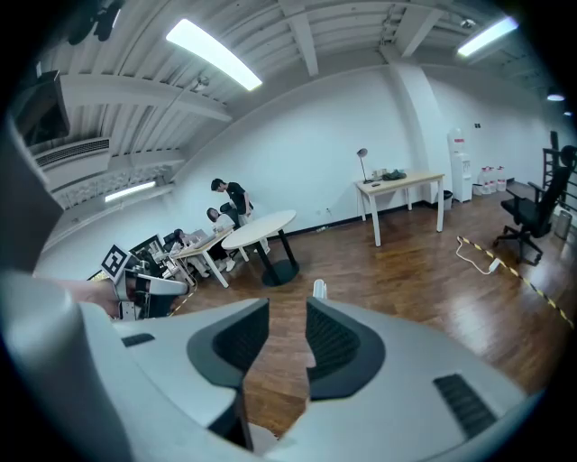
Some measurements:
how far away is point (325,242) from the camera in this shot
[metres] 2.22 m.
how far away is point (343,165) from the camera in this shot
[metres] 2.18 m.
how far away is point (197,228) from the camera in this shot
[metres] 3.63 m.
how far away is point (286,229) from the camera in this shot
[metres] 2.94 m.
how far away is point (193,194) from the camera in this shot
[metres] 3.21 m.
